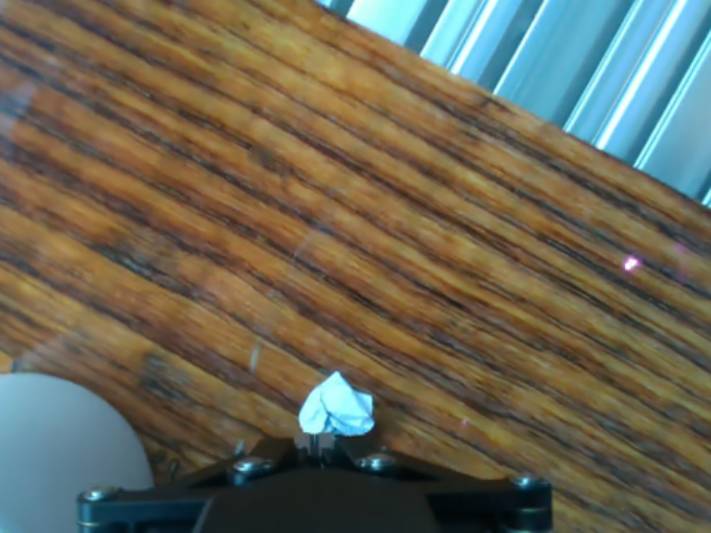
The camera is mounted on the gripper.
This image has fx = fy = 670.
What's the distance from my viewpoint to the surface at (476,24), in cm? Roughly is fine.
32 centimeters
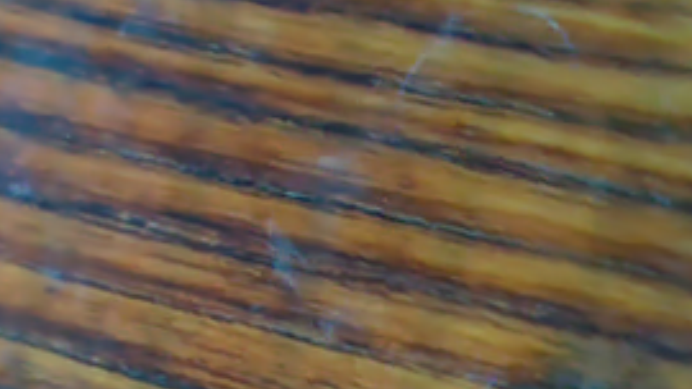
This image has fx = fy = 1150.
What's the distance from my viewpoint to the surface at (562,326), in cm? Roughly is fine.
33 centimeters
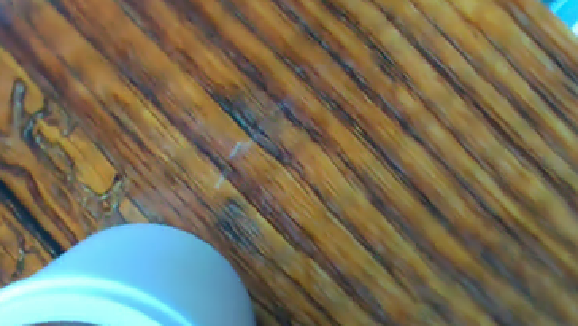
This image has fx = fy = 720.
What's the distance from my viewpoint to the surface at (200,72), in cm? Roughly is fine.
40 centimeters
